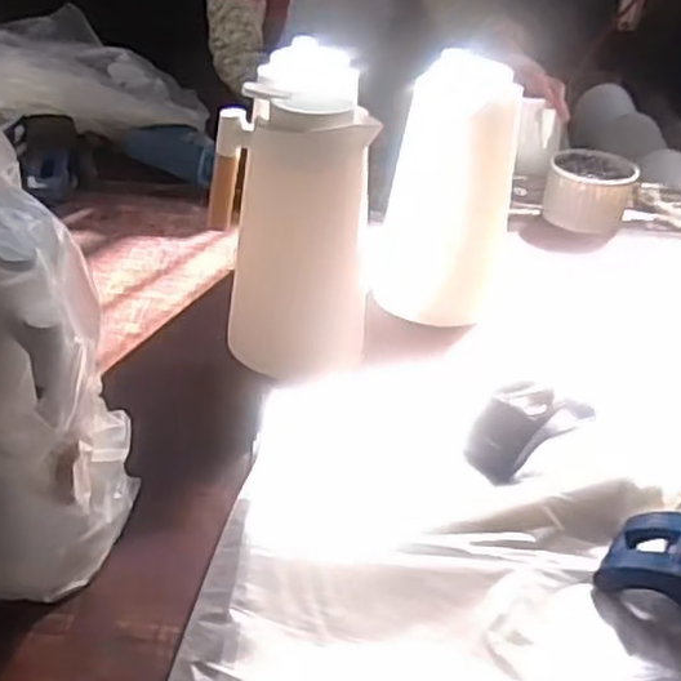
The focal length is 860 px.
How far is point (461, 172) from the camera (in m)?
0.819
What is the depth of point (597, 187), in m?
1.079
